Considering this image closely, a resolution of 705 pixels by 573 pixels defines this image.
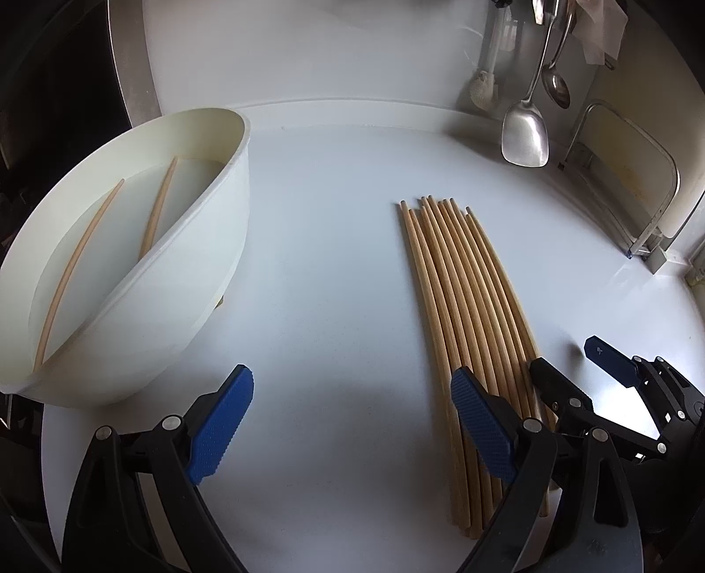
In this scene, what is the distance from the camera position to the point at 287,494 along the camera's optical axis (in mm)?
105

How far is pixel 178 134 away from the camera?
0.205 metres

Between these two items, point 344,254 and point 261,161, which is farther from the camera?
point 261,161

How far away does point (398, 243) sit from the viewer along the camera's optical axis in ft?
0.660

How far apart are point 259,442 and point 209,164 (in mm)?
246

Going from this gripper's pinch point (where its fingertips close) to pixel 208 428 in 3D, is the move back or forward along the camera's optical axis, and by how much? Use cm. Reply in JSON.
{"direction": "back", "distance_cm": 6.0}

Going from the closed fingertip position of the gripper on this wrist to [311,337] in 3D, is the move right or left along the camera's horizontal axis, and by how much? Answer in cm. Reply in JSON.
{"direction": "left", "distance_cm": 2.3}

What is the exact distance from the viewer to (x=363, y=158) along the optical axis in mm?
275

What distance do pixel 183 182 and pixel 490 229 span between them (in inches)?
11.35

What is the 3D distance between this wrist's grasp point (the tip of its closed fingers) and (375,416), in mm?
31

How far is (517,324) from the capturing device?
0.163 m

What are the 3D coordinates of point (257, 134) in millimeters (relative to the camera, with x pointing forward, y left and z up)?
(313, 132, 222)

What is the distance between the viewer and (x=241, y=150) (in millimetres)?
121

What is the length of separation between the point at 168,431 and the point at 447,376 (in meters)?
0.137

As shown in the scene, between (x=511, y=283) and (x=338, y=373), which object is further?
(x=511, y=283)

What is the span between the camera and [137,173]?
219mm

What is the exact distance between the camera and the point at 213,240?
0.382 feet

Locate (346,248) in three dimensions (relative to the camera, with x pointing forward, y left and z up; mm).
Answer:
(195, 4, 33)

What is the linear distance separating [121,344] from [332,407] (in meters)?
0.107

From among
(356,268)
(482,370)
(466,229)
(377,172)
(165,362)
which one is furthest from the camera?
(377,172)

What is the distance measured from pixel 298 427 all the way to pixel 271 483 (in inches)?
1.37

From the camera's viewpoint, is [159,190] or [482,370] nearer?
[482,370]

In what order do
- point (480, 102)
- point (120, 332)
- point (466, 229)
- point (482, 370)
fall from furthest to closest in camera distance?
point (480, 102) → point (466, 229) → point (482, 370) → point (120, 332)

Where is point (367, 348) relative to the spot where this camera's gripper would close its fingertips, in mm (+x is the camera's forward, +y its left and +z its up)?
(22, -9, 4)

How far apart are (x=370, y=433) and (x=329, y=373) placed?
0.040 metres

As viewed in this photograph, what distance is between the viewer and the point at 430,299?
16.9 cm

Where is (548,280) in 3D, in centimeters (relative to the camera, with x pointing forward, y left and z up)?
(19.1, -17.1, 1.2)
